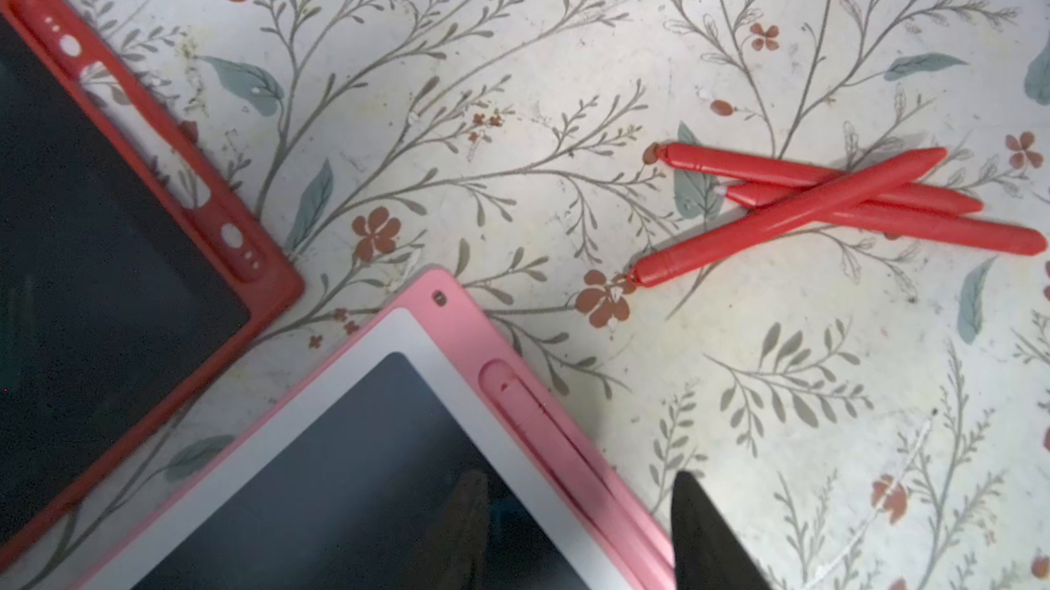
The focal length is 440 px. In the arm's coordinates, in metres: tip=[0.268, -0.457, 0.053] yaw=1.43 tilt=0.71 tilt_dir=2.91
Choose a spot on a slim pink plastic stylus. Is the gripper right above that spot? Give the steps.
Slim pink plastic stylus: at (553, 437)
Where the gripper would land: (566, 459)
Gap right in the image ≈ -0.004 m
Gap up in the image ≈ 0.007 m
Image right, in the arm's axes = (cos(yaw), sin(yaw)) = (cos(1.43), sin(1.43)) = (0.140, 0.990)
Image up, in the arm's axes = (-sin(yaw), cos(yaw)) = (-0.990, 0.140)
Move = gap right × image right + gap up × image up = -0.004 × (0.140, 0.990) + 0.007 × (-0.990, 0.140) = (-0.007, -0.003) m
Goal = tip + move = (0.268, -0.457) + (-0.007, -0.003) = (0.261, -0.460) m
Length of the move = √((-0.007)² + (-0.003)²) = 0.008 m
Lined up (within 0.02 m)? 0.008 < 0.02, so yes
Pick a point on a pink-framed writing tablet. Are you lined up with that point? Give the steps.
Pink-framed writing tablet: at (421, 295)
Where the gripper would land: (566, 459)
Gap right in the image ≈ -0.044 m
Gap up in the image ≈ 0.044 m
Image right, in the arm's axes = (cos(yaw), sin(yaw)) = (cos(1.43), sin(1.43)) = (0.140, 0.990)
Image up, in the arm's axes = (-sin(yaw), cos(yaw)) = (-0.990, 0.140)
Move = gap right × image right + gap up × image up = -0.044 × (0.140, 0.990) + 0.044 × (-0.990, 0.140) = (-0.050, -0.037) m
Goal = tip + move = (0.268, -0.457) + (-0.050, -0.037) = (0.218, -0.494) m
Length of the move = √((-0.050)² + (-0.037)²) = 0.062 m
Lined up (within 0.02 m)? 0.062 ≥ 0.02, so no
